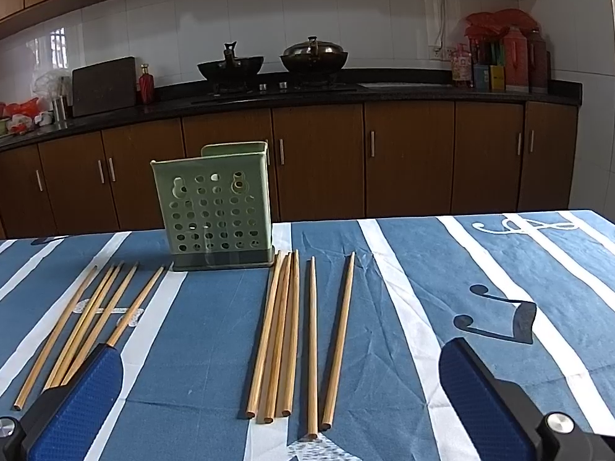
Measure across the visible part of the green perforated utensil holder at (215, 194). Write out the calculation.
Real size ≈ 12.7 cm
Edges: (162, 209), (268, 203)
Size in the image = √((268 - 162)² + (209 - 203)²) = 106 px
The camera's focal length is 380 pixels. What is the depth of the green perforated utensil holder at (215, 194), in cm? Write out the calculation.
Depth = focal length × real size / size in the image = 380 × 12.7 / 106 = 45.5 cm
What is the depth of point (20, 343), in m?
0.333
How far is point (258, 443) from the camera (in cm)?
23.4
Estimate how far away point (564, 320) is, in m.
0.307
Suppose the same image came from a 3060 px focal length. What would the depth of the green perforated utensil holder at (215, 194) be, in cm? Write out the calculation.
Depth = focal length × real size / size in the image = 3060 × 12.7 / 106 = 366.6 cm
